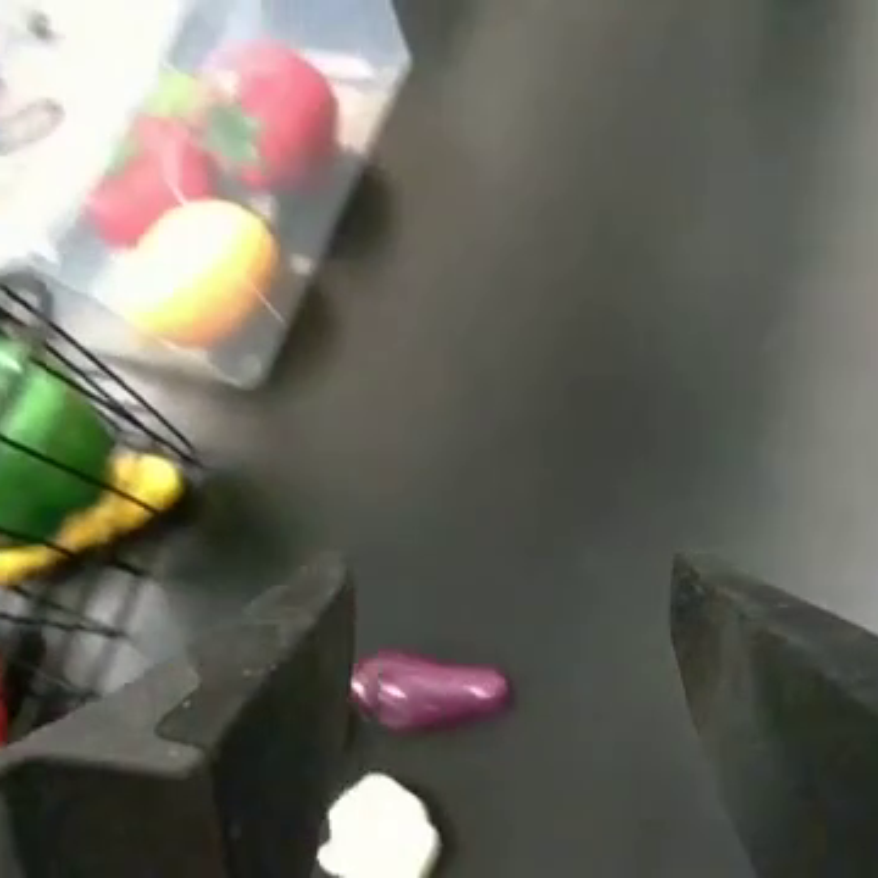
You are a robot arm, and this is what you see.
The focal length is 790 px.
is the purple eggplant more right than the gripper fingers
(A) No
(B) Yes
(A) No
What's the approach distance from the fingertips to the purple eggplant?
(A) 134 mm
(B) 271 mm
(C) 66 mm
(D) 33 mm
(A) 134 mm
